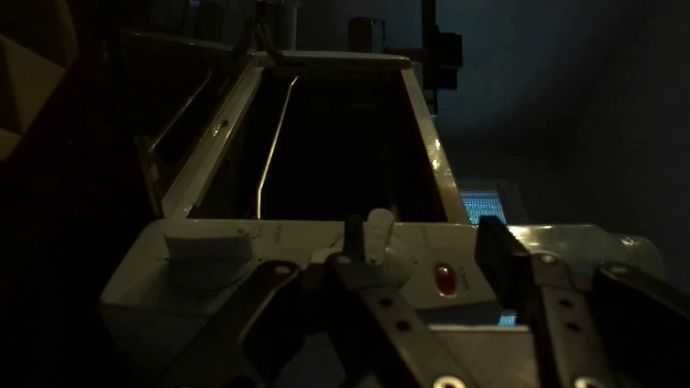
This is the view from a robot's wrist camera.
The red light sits 182 mm from the camera.
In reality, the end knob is 38 mm wide.
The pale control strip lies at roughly 201 mm from the camera.
